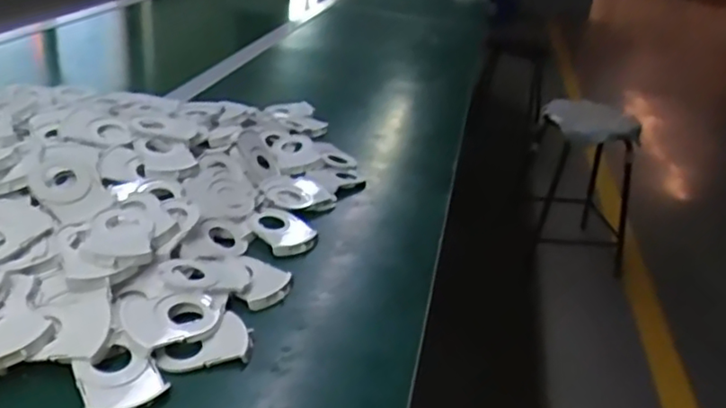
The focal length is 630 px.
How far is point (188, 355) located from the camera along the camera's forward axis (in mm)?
501

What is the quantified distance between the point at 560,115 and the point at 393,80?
1.01 metres

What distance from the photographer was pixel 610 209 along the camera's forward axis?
2.23 m

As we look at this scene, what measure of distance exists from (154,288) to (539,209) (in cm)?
188.3

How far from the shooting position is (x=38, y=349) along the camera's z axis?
47.0cm

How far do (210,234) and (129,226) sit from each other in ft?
0.30

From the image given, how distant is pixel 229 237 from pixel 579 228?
6.322 feet

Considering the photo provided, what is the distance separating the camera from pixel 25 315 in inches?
19.10

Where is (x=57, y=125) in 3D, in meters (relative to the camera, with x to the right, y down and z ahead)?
(-0.333, -0.085, 0.682)

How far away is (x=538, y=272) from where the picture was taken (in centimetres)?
199.3

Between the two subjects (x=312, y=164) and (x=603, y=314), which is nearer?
(x=312, y=164)

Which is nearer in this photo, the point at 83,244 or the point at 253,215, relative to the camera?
the point at 83,244

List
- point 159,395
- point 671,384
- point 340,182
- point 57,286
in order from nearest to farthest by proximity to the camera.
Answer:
1. point 159,395
2. point 57,286
3. point 340,182
4. point 671,384

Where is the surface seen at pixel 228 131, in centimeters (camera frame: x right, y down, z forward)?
(-16.4, -8.9, 76.9)

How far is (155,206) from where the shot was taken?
60.8 centimetres

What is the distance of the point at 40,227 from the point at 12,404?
17.0 cm

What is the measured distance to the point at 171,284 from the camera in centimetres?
54.6

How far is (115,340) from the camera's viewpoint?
1.602 feet

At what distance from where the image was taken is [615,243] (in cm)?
227.0

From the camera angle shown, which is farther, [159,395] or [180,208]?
[180,208]

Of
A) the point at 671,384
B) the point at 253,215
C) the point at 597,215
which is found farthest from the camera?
the point at 597,215

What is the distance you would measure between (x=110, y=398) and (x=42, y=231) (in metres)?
0.18

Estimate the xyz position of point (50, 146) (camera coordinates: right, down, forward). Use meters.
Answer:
(-0.311, -0.057, 0.626)
